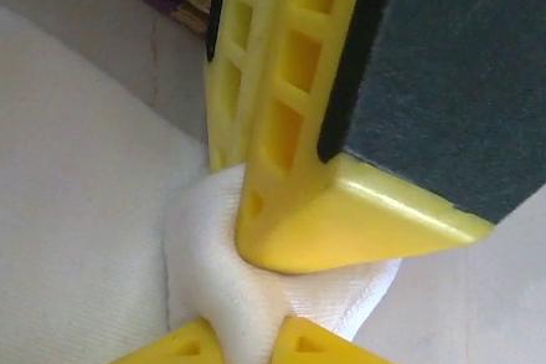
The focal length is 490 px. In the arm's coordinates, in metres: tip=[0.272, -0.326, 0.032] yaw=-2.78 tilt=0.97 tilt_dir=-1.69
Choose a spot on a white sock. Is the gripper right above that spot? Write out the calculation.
White sock: at (4, 231)
Going straight down, the gripper lands at: (201, 351)
Error right in the image ~ -0.043 m
Error up in the image ~ 0.021 m
Image right, in the arm's axes = (cos(yaw), sin(yaw)) = (cos(-2.78), sin(-2.78)) = (-0.935, -0.354)
Image up, in the arm's axes = (-sin(yaw), cos(yaw)) = (0.354, -0.935)
Move = error right * image right + error up * image up = -0.043 * (-0.935, -0.354) + 0.021 * (0.354, -0.935) = (0.048, -0.004) m
Goal = tip + move = (0.272, -0.326) + (0.048, -0.004) = (0.320, -0.330) m
Distance to move = sqrt(0.048**2 + (-0.004)**2) = 0.048 m
Lined up (within 0.02 m)? 0.048 >= 0.02, so no
